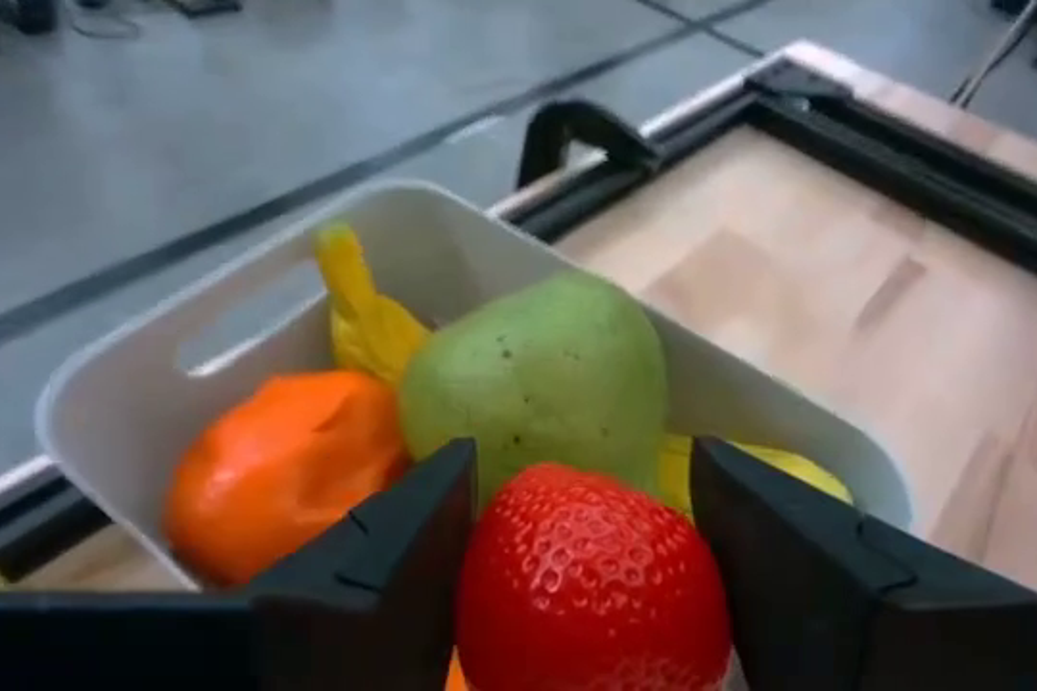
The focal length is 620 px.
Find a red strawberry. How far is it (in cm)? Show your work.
Pixel: (588, 578)
Edge pixels: (461, 577), (719, 577)
Apparent size = 719 − 461 = 258 px
Physical size ≈ 3.6 cm
Depth = focal length × physical size / apparent size = 620 × 3.6 / 258 = 8.7 cm
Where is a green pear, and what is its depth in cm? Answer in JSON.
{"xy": [536, 375], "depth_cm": 14.5}
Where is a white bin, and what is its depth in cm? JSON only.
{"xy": [125, 392], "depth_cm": 16.6}
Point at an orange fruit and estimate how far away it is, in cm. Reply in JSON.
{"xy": [279, 461], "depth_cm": 16.2}
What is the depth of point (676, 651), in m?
0.078
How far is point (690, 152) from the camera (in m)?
0.405
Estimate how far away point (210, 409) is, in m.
0.190
